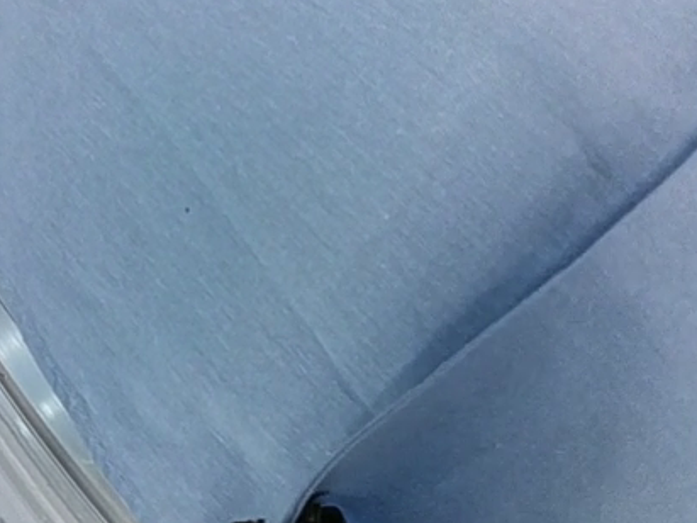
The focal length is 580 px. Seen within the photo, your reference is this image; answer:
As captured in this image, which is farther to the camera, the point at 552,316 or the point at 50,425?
the point at 50,425

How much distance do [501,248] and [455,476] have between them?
0.050 meters

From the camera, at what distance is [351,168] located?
0.435ft

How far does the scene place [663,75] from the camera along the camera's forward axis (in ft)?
0.351

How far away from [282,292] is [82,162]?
0.255 feet

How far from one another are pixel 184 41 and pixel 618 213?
0.385ft

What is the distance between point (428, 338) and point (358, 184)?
0.124 feet

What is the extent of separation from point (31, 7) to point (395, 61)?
5.41 inches

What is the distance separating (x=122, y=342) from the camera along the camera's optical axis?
158 mm

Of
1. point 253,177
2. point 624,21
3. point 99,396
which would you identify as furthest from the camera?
point 99,396

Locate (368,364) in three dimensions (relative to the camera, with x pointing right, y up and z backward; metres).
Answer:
(0.005, -0.023, -0.132)

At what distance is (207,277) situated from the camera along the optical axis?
147 millimetres

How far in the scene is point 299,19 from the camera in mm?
135

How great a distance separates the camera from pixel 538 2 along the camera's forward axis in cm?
11.5

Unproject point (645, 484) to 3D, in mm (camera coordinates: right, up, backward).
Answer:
(63, -46, -107)

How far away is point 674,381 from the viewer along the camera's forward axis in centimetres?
10.5

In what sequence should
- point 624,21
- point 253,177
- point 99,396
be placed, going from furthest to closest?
point 99,396 > point 253,177 > point 624,21

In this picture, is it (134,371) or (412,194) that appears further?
(134,371)

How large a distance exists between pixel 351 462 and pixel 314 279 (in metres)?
0.044

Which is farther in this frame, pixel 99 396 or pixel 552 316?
pixel 99 396

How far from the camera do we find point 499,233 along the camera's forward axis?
0.121 metres

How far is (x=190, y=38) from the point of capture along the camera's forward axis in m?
0.147

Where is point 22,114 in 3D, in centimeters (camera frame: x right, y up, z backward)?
(-11.0, 5.0, -17.3)
